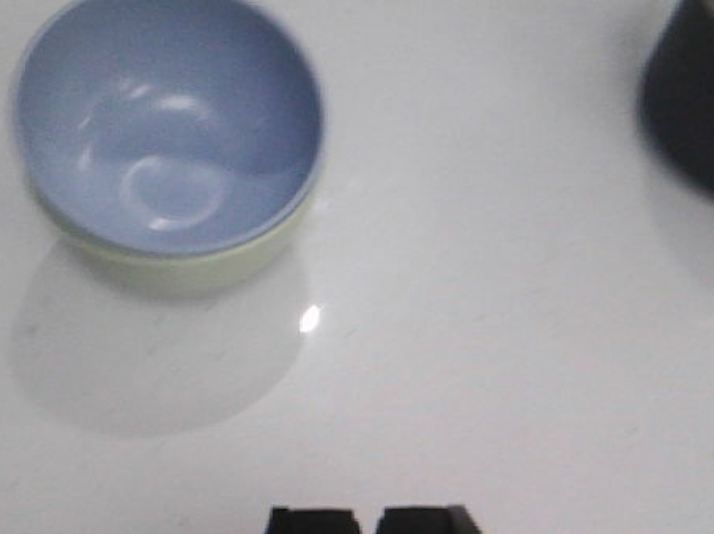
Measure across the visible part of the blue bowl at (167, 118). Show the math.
Actual size ≈ 13.1 cm
Edge pixels: (16, 127), (322, 127)
Size in pixels = 322 - 16 = 306 px
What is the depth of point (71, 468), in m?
0.33
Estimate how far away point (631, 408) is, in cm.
37.7
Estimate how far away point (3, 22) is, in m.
0.46
